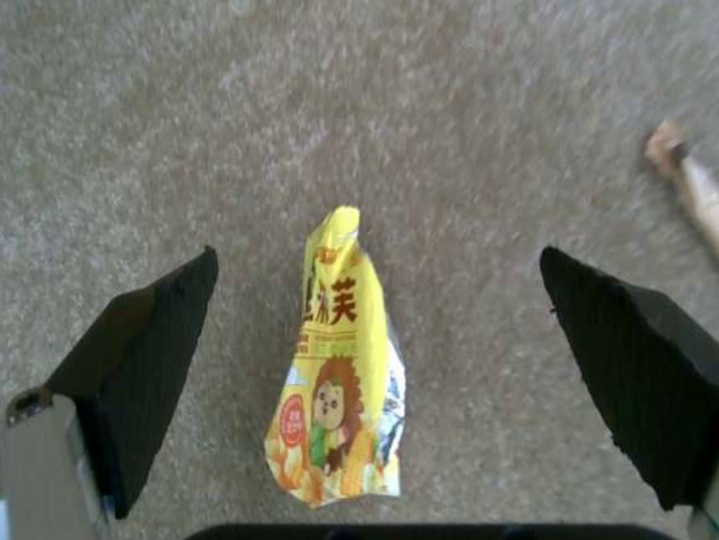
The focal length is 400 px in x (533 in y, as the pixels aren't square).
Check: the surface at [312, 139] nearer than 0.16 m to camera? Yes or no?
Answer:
no
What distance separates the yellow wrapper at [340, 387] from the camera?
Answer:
0.187 m
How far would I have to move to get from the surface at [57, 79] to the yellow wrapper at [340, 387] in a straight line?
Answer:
0.237 m
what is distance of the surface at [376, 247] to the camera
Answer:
0.214 m
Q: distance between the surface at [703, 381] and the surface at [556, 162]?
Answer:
0.156 m
